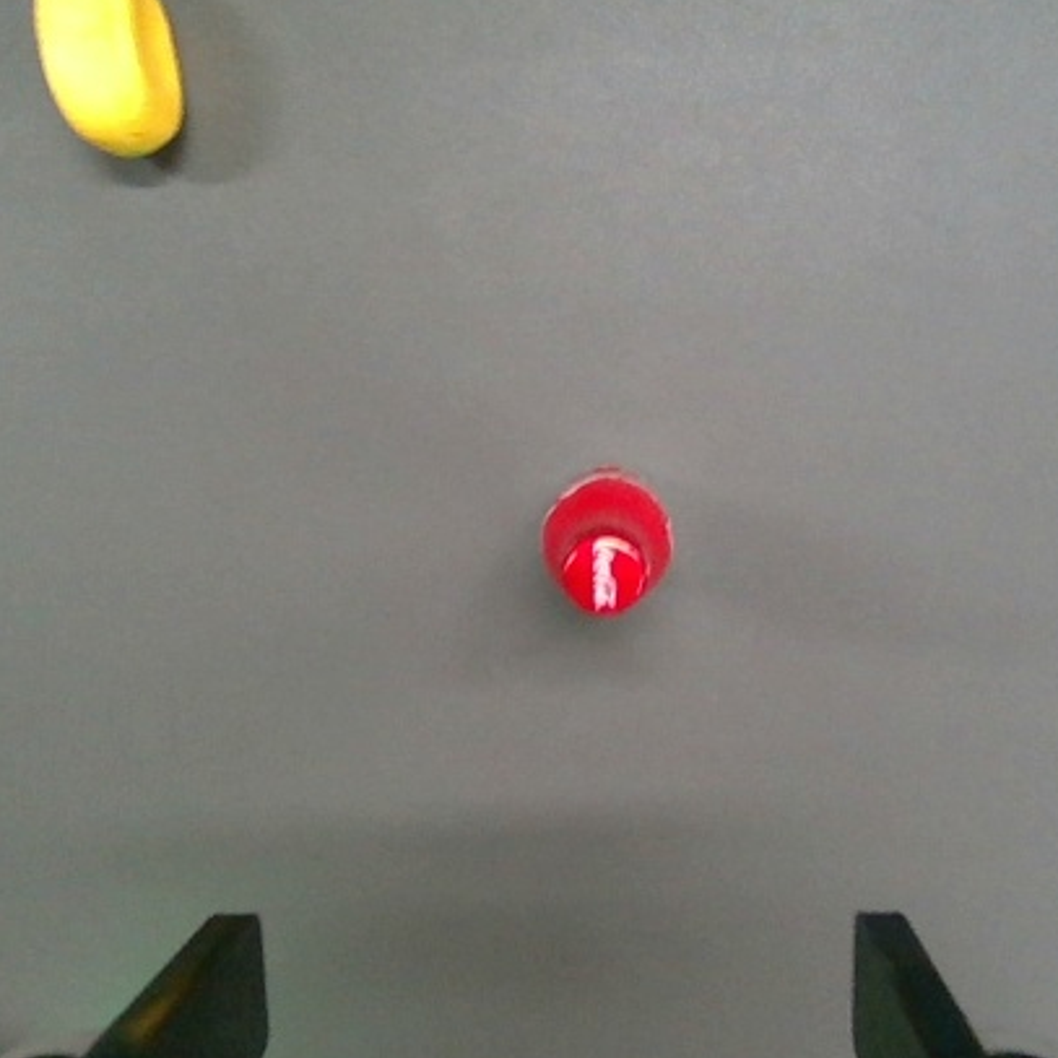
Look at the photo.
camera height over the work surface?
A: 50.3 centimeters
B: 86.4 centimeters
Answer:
A
